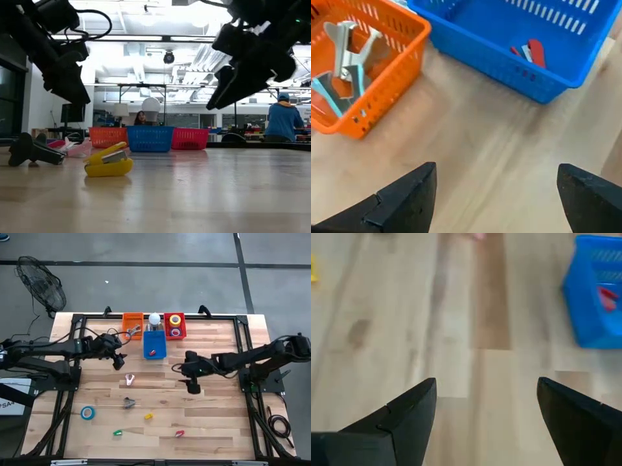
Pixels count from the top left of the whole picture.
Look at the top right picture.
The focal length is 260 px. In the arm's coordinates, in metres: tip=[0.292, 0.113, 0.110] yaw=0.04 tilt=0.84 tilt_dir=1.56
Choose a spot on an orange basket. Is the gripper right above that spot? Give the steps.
Orange basket: pixel (315, 62)
Where the gripper would land: (482, 221)
Error right in the picture ≈ -0.164 m
Error up in the picture ≈ 0.148 m
Picture right, in the arm's axes = (cos(yaw), sin(yaw)) = (cos(0.04), sin(0.04)) = (0.999, 0.040)
Picture up, in the arm's axes = (-sin(yaw), cos(yaw)) = (-0.040, 0.999)
Move = error right * picture right + error up * picture up = -0.164 * (0.999, 0.040) + 0.148 * (-0.040, 0.999) = (-0.170, 0.141) m
Target = tip + move = (0.292, 0.113) + (-0.170, 0.141) = (0.122, 0.254) m
Distance to move = sqrt((-0.170)^2 + 0.141^2) = 0.221 m
Lined up (within 0.02 m)? 0.221 >= 0.02, so no
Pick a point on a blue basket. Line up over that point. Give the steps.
Blue basket: pixel (538, 30)
Where the gripper would land: (482, 221)
Error right in the picture ≈ 0.062 m
Error up in the picture ≈ 0.193 m
Picture right, in the arm's axes = (cos(yaw), sin(yaw)) = (cos(0.04), sin(0.04)) = (0.999, 0.040)
Picture up, in the arm's axes = (-sin(yaw), cos(yaw)) = (-0.040, 0.999)
Move = error right * picture right + error up * picture up = 0.062 * (0.999, 0.040) + 0.193 * (-0.040, 0.999) = (0.054, 0.195) m
Target = tip + move = (0.292, 0.113) + (0.054, 0.195) = (0.346, 0.308) m
Distance to move = sqrt(0.054^2 + 0.195^2) = 0.202 m
Lined up already (within 0.02 m)? 0.202 >= 0.02, so no
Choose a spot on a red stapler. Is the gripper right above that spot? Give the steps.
Red stapler: pixel (528, 51)
Where the gripper would land: (482, 221)
Error right in the picture ≈ 0.045 m
Error up in the picture ≈ 0.151 m
Picture right, in the arm's axes = (cos(yaw), sin(yaw)) = (cos(0.04), sin(0.04)) = (0.999, 0.040)
Picture up, in the arm's axes = (-sin(yaw), cos(yaw)) = (-0.040, 0.999)
Move = error right * picture right + error up * picture up = 0.045 * (0.999, 0.040) + 0.151 * (-0.040, 0.999) = (0.039, 0.153) m
Target = tip + move = (0.292, 0.113) + (0.039, 0.153) = (0.331, 0.266) m
Distance to move = sqrt(0.039^2 + 0.153^2) = 0.158 m
Lined up (within 0.02 m)? 0.158 >= 0.02, so no
